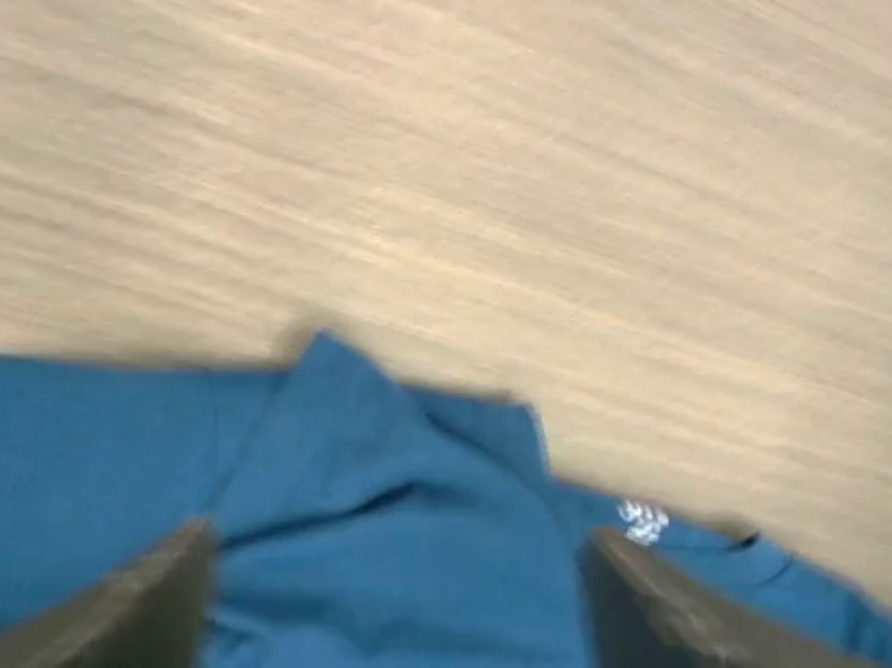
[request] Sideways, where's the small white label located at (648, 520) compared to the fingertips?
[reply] 4.1 inches right
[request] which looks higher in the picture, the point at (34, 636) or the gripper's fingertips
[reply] the gripper's fingertips
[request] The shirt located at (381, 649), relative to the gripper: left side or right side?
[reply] left
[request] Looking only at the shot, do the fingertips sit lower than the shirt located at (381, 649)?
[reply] no
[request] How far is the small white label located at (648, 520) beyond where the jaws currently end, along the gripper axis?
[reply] 5.1 inches
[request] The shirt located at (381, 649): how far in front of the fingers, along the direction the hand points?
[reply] 2.7 inches
